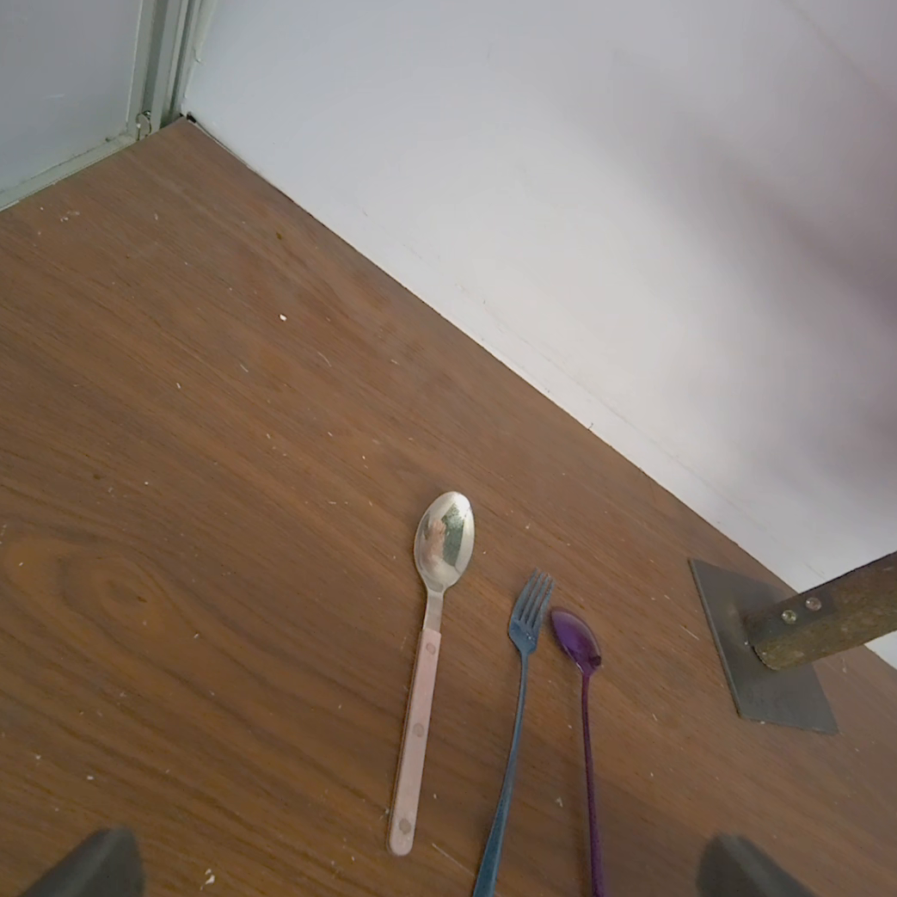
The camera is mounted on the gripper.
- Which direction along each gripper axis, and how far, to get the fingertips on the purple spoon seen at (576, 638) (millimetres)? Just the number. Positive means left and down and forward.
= -119, 178, 279
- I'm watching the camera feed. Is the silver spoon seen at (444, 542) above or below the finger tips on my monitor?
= above
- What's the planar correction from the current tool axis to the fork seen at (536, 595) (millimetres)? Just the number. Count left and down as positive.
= -93, 160
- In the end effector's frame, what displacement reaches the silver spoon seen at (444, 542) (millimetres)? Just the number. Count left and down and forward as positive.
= -21, 104, 280
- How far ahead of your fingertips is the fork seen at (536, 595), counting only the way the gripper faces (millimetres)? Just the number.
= 304
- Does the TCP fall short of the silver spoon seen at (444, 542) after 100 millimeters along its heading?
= yes
